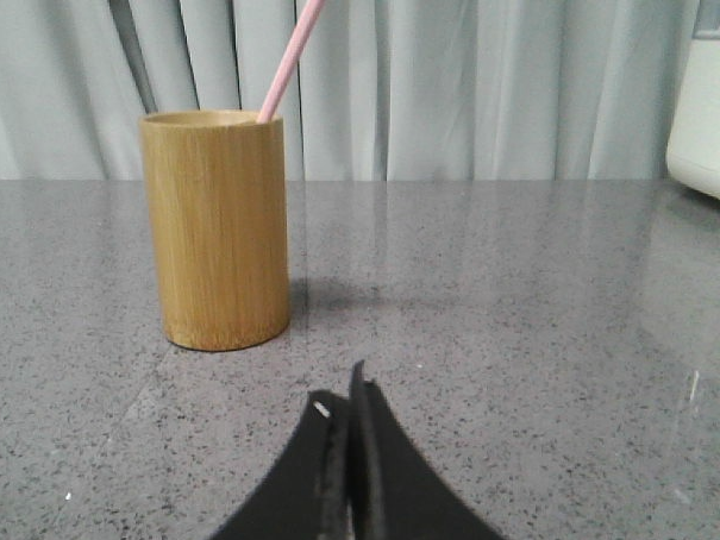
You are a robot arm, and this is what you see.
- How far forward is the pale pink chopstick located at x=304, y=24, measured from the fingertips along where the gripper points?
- approximately 0.227 m
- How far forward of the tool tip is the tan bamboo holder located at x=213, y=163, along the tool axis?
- approximately 0.210 m
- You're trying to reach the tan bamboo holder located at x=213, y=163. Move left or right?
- left
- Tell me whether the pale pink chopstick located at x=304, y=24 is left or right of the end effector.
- left
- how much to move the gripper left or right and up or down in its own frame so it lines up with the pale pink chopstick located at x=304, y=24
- left 0.021 m, up 0.084 m
